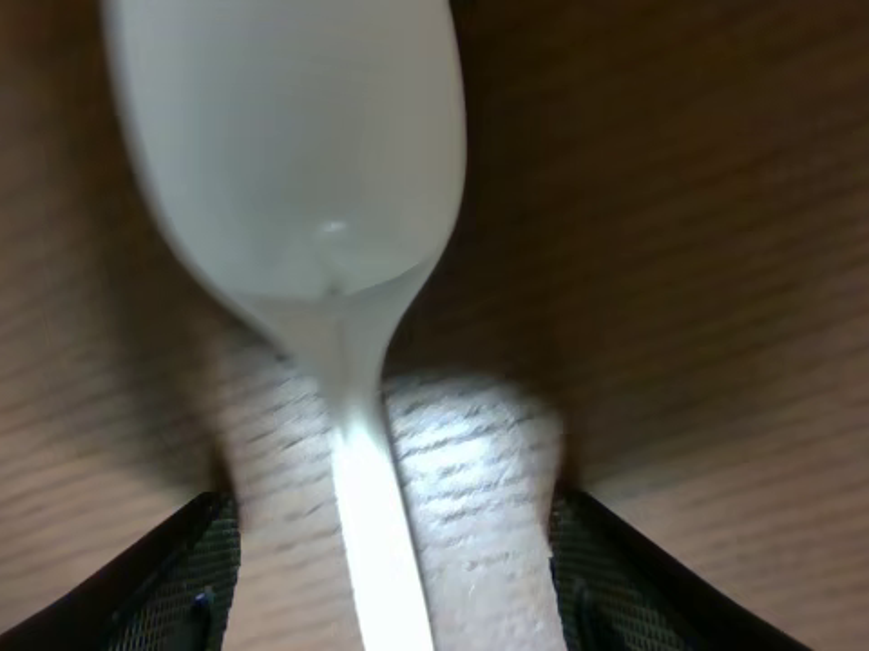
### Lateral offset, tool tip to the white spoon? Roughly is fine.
10 millimeters to the left.

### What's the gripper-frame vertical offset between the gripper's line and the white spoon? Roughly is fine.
67 millimeters up.

